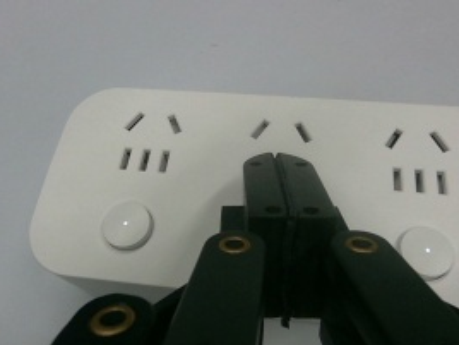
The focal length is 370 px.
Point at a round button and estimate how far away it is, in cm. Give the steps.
Pixel: (425, 251)
Edges: (407, 230), (448, 271)
Span in the image = √((448 − 407)² + (271 − 230)²) = 58 px
True span ≈ 1.5 cm
Depth = focal length × true span / span in the image = 370 × 1.5 / 58 = 9.6 cm
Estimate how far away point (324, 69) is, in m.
0.169
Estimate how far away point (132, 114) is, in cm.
12.5
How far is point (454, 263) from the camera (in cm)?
9.9
